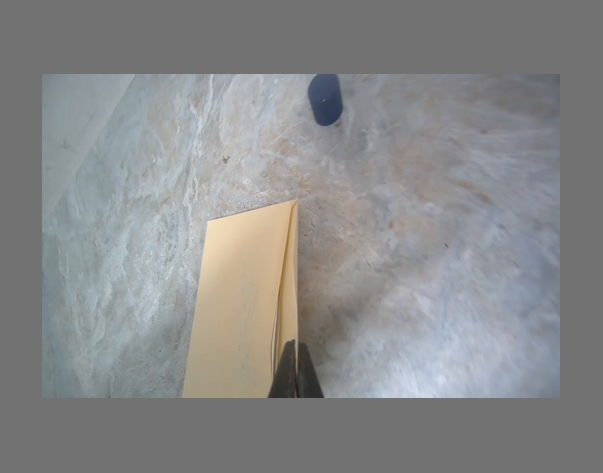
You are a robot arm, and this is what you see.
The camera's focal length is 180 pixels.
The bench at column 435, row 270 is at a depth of 122 mm.
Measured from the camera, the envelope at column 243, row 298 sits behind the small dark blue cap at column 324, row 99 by 32 mm.
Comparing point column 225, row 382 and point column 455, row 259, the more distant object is point column 225, row 382.
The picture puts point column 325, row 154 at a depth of 160 mm.
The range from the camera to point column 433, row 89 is 133 mm.
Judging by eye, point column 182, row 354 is 197 mm from the camera.
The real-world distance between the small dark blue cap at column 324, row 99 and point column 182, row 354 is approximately 266 mm.
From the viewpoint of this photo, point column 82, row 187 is 328 mm away.
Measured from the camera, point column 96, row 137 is 331 mm away.
